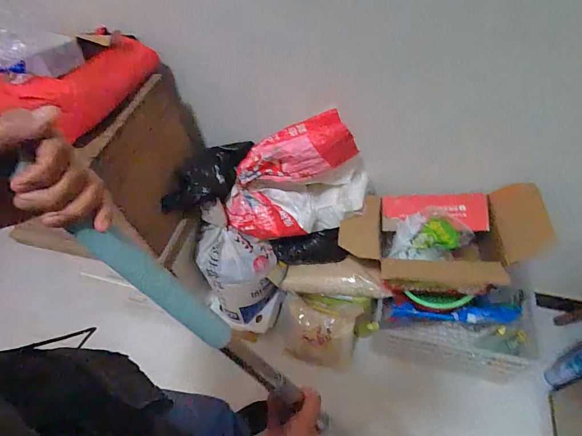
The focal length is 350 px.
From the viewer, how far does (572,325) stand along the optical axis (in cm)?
124.6

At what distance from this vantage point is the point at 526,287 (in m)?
1.269

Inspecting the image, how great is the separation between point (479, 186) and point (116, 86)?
1.097 meters

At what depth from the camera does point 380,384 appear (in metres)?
1.195

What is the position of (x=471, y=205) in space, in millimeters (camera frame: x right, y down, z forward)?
(499, -35, 956)

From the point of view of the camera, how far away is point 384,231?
3.432 ft

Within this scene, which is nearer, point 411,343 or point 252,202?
point 252,202

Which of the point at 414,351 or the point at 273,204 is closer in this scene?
the point at 273,204

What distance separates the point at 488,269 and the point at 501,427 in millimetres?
509

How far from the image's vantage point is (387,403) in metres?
1.174

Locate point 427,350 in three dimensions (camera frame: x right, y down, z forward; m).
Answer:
(0.463, 0.450, 1.174)

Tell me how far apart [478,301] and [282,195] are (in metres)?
0.760

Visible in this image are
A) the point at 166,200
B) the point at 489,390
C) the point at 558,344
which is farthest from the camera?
the point at 558,344

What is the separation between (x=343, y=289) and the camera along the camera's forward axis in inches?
45.27

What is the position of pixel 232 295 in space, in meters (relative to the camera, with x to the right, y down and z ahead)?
(-0.203, 0.268, 1.200)

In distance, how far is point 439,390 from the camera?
3.738 ft

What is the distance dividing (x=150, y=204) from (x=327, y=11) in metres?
0.664

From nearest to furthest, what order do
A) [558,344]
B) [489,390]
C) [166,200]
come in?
[166,200] → [489,390] → [558,344]

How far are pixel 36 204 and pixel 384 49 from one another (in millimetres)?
834

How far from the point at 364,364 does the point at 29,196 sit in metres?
1.193

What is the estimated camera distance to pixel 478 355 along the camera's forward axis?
43.18 inches

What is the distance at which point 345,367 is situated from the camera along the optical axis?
123.0 cm

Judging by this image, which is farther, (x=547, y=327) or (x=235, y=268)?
(x=547, y=327)
